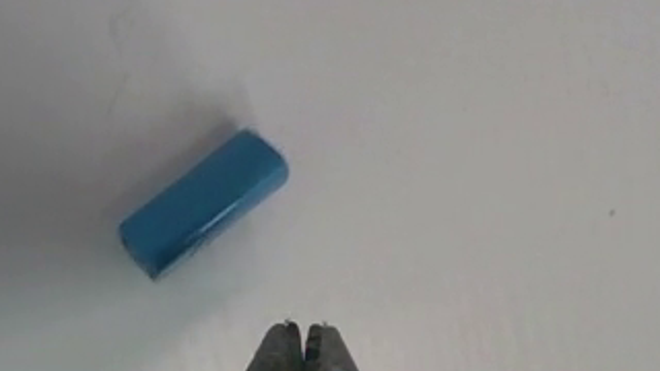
Give the true size of the blue pen cap along its longest axis. [meters] No need to be exact. 0.03 m
how far away is the blue pen cap from the camera in this shot
[meters] No need to be exact. 0.16 m
Give your best guess for how wide the blue pen cap is. [meters] No need to be exact. 0.01 m
